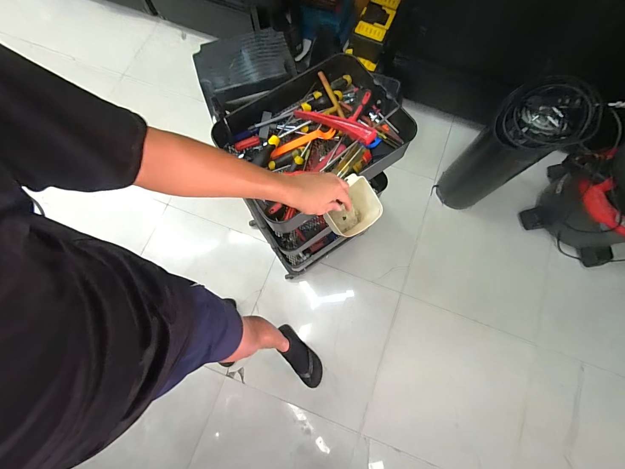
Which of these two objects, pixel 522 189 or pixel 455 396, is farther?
pixel 522 189

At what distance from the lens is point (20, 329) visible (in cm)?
18.7

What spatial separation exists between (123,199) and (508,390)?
1.95 m

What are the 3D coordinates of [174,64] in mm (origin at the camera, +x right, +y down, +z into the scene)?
(-834, -1029, 1781)

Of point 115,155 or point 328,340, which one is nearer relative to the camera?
point 115,155

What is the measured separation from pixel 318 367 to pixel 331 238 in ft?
1.80

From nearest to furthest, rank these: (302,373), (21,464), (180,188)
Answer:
(21,464), (180,188), (302,373)

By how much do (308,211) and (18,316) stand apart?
0.41 metres

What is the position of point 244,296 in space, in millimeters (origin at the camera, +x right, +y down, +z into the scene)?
(-306, 279, 1332)

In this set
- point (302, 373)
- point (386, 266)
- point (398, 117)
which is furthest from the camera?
point (386, 266)

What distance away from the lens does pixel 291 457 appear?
1210 millimetres

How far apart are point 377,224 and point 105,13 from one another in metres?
2.13

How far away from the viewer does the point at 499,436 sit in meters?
1.24

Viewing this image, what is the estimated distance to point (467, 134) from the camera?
5.041 ft

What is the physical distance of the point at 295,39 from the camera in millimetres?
1553

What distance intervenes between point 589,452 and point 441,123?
160.8 cm

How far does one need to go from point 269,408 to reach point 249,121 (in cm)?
112.8

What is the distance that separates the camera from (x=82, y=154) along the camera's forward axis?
0.25 meters

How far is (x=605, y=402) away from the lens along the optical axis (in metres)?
1.26

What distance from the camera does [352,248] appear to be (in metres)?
1.40

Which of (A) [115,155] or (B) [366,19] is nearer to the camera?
(A) [115,155]

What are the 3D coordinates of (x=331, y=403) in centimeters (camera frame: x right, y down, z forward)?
(8.1, 70.4, 123.1)

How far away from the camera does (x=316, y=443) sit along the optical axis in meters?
1.21
